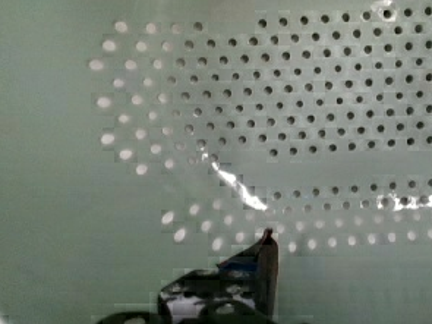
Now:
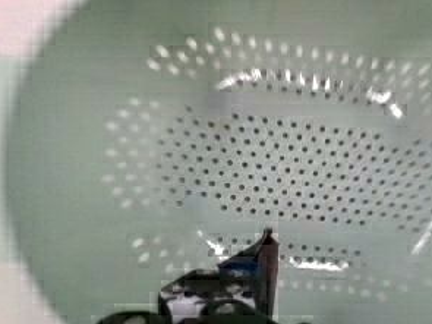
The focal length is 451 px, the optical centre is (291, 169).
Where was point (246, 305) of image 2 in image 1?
on the gripper
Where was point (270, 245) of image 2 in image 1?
on the gripper
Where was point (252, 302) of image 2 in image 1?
on the gripper
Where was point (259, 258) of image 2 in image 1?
on the gripper
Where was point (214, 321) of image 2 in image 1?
on the gripper
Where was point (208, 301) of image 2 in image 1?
on the gripper
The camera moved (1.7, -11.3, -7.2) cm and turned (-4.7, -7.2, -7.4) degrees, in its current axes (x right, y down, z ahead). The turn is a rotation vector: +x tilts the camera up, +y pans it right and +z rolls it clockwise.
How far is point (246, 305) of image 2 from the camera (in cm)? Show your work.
Same point in image 1: it moves with the camera, so can't triangulate
Depth: about 10.5 cm
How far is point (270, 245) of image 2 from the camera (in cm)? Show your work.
Same point in image 1: it moves with the camera, so can't triangulate
Depth: about 14.9 cm
